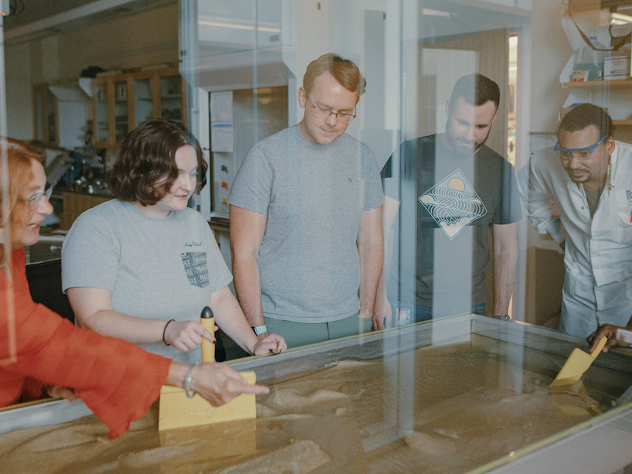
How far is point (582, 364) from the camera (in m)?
1.44
